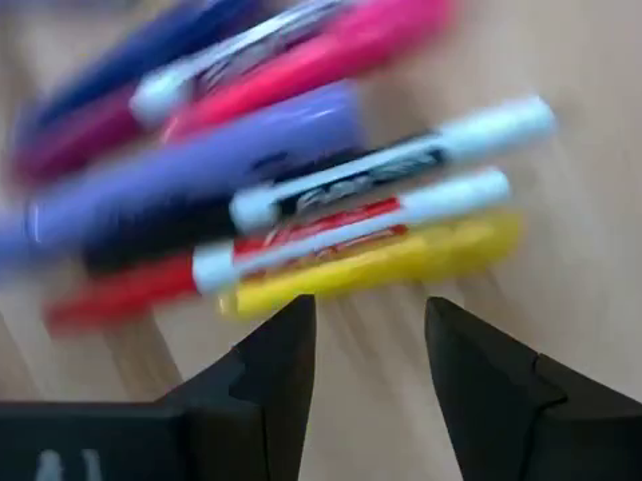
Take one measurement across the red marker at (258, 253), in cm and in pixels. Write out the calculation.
Physical size ≈ 14.5 cm
Opposite edges: (49, 319), (504, 177)
Apparent size = √((504 - 49)² + (319 - 177)²) = 477 px
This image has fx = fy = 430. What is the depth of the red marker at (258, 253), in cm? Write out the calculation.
Distance = focal length × physical size / apparent size = 430 × 14.5 / 477 = 13.1 cm
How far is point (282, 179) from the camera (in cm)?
12.1
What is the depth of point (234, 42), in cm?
12.1
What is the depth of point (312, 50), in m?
0.119
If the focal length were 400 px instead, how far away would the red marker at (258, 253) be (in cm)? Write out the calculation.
Distance = focal length × physical size / apparent size = 400 × 14.5 / 477 = 12.2 cm
